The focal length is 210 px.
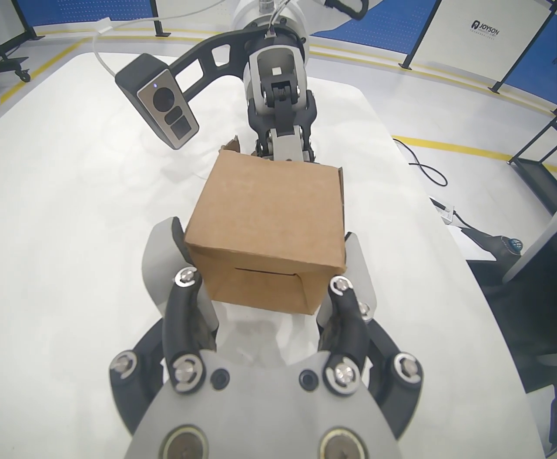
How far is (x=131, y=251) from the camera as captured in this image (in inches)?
6.90

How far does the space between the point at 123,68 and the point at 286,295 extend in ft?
0.645

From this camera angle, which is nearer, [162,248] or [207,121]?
[162,248]

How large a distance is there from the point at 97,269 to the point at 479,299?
356 mm

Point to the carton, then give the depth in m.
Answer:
[269, 207], 0.113 m

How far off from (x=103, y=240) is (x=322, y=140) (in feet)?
0.992

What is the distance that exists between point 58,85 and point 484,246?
40.55 inches

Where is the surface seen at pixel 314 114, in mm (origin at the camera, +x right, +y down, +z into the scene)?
(36, -87, 151)

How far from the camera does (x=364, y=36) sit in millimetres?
2261

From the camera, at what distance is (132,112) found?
0.285 m

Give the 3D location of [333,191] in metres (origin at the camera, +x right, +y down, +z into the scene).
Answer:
(0.041, -0.025, 0.125)

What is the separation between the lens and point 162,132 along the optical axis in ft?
0.559

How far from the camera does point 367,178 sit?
0.909 feet

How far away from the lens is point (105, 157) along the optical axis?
0.755ft

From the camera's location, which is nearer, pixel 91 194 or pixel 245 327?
pixel 245 327

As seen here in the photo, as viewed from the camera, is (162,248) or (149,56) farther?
(149,56)

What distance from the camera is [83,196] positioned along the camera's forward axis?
198 millimetres

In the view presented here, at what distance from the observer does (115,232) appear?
0.183 meters
